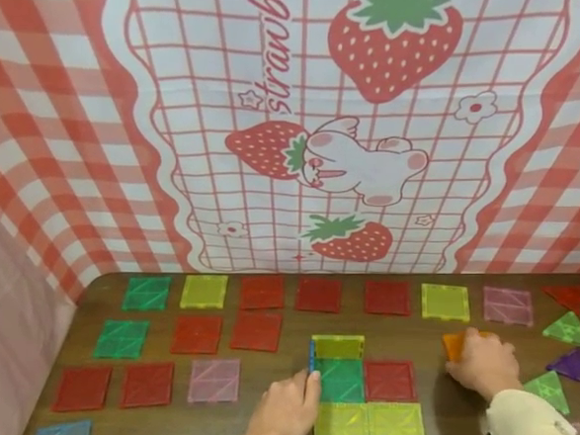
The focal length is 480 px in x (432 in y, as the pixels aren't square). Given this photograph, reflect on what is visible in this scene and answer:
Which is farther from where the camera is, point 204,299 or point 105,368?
point 204,299

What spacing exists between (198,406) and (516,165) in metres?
0.570

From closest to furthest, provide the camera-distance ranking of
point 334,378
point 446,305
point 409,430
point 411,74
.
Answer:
point 411,74 → point 409,430 → point 334,378 → point 446,305

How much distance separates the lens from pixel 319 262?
2.720 feet

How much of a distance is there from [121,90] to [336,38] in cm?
24.0

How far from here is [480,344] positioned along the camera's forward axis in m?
0.634

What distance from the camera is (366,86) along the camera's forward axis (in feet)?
1.681

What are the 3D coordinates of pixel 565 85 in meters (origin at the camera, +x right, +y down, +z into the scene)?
(0.292, -0.154, 0.522)

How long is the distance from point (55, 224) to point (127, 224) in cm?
10.5

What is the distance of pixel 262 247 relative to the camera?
79.6cm

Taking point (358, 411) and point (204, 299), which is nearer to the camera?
point (358, 411)

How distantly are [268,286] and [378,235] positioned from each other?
0.732 ft

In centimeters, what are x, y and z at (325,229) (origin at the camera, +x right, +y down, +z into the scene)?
(5.4, 2.2, 74.0)

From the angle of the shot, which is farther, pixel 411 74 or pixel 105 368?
pixel 105 368

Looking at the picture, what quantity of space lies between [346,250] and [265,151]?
0.875 ft

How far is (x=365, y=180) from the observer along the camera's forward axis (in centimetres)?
63.7

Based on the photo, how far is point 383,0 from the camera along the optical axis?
1.443ft

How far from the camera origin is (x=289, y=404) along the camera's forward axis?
1.867 ft

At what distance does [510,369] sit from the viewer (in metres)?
0.592

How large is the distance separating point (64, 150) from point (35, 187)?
3.66 inches

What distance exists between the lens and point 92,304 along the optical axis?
0.819 metres

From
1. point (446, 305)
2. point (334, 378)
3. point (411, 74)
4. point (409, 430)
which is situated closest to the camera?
point (411, 74)

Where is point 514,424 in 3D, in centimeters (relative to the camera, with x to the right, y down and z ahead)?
(23.8, 24.3, 48.9)
